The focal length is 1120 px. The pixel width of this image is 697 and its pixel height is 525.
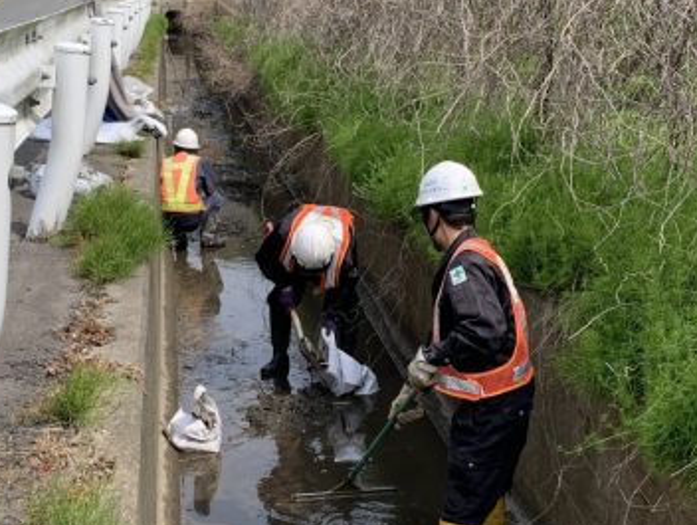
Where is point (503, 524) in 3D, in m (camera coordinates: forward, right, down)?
(5.38, 0.75, 1.27)

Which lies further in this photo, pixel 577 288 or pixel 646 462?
pixel 577 288

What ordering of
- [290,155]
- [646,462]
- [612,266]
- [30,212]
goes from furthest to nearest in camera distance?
[290,155] > [30,212] > [612,266] > [646,462]

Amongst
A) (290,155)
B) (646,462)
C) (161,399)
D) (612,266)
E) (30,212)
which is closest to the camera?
(646,462)

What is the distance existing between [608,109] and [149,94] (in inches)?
385

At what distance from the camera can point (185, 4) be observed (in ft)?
106

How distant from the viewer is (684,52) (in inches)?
205

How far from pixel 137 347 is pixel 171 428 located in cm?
107

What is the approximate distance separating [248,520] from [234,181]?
29.8 feet

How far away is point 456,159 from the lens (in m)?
7.55

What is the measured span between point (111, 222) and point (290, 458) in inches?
72.9

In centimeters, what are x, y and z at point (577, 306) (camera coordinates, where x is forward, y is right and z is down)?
(503, 102, 20)

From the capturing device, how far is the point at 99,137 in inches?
431

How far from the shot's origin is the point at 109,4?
1543cm

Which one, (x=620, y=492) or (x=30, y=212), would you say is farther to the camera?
(x=30, y=212)

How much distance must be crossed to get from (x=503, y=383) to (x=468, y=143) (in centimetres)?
327

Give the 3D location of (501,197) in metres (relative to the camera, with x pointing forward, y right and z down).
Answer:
(6.52, 0.88, -0.37)

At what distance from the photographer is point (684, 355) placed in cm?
413

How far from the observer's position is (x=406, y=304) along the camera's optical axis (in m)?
8.02

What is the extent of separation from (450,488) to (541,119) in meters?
2.98

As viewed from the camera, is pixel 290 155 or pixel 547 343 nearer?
pixel 547 343

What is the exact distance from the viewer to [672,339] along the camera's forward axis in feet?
13.6

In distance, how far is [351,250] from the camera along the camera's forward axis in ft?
23.1
